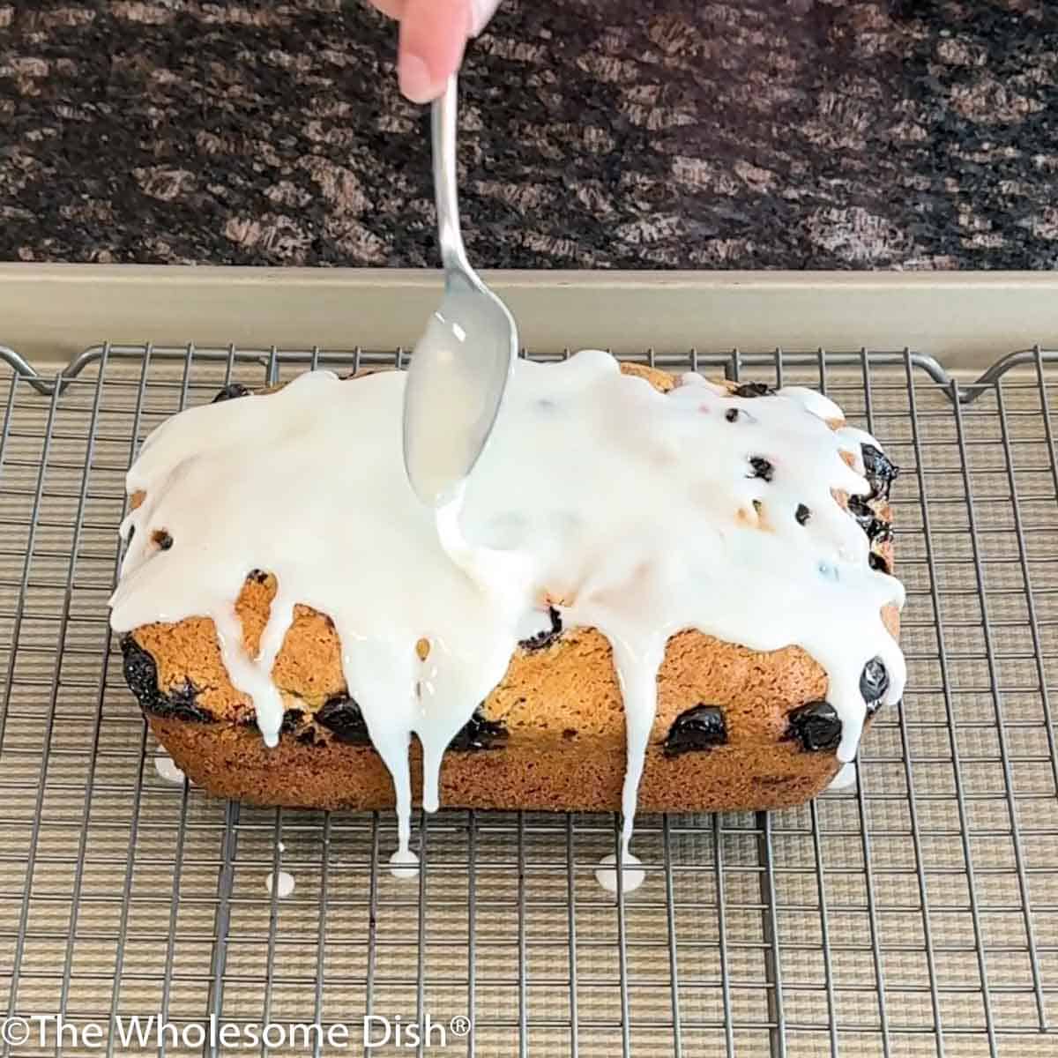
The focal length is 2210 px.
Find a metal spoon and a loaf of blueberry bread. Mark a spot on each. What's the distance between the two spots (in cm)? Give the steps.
Metal spoon: at (455, 346), depth ≈ 61.2 cm
Loaf of blueberry bread: at (511, 593), depth ≈ 61.3 cm
Offset across the image ≈ 7.0 cm
Depth offset = 61.3 − 61.2 = 0.1 cm
Distance = √(offset across the image² + depth offset²) = √(7.0² + 0.1²) = 7.0 cm
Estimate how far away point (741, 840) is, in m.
0.654
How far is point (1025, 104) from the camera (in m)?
0.790
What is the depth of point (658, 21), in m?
0.799
